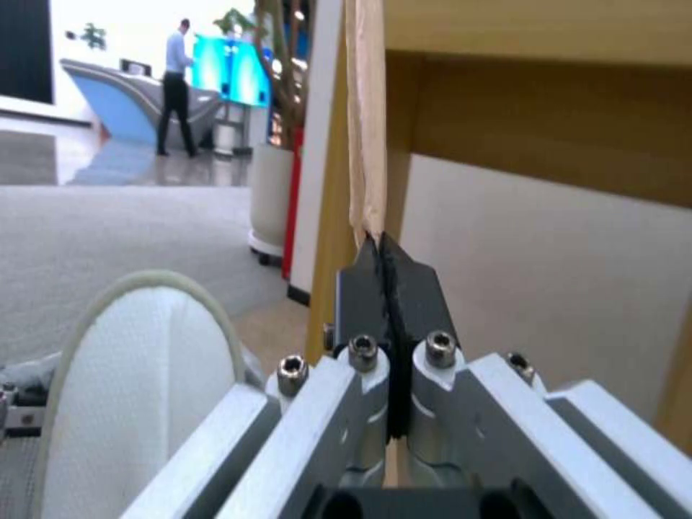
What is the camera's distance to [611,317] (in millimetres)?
1007

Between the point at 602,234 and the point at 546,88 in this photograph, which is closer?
the point at 546,88

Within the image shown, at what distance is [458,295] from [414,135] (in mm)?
491

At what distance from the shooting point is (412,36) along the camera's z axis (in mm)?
577

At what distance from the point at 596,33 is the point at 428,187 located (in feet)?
2.579

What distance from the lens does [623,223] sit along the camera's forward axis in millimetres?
971

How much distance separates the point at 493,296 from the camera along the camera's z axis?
3.815 ft

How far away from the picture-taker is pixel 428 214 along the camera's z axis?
4.077 feet

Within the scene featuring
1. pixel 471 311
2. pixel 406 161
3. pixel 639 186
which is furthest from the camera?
pixel 471 311

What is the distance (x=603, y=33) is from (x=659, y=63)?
0.068 m

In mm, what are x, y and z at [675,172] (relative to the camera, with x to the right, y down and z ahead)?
(626, -123, 659)

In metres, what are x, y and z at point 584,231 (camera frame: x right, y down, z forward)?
(0.699, -0.061, 1.020)

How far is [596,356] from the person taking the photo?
103.3cm

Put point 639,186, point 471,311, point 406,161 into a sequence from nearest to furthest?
1. point 639,186
2. point 406,161
3. point 471,311

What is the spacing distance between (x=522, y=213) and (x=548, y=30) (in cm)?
69.0

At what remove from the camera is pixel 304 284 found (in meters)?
1.516

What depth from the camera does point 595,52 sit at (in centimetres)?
45.2

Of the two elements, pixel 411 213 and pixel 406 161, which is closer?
pixel 406 161

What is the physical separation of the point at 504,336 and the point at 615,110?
624 mm

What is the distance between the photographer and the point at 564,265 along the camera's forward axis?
1054 millimetres

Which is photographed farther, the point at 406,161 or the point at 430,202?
the point at 430,202

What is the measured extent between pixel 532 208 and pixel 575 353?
1.175 feet

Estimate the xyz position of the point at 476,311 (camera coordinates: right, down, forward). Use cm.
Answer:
(44.4, 13.7, 119.3)
